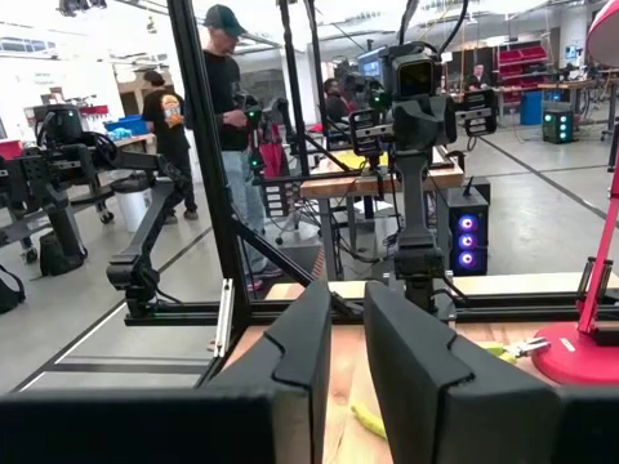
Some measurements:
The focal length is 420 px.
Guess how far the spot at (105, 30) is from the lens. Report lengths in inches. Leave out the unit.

207.3

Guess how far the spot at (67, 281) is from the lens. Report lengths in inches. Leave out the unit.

136.9

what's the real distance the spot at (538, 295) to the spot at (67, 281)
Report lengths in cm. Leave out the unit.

364.7

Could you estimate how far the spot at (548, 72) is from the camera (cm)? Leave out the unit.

558.4

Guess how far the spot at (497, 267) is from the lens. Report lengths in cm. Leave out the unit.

277.5

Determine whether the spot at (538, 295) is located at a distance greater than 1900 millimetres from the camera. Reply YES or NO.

NO.

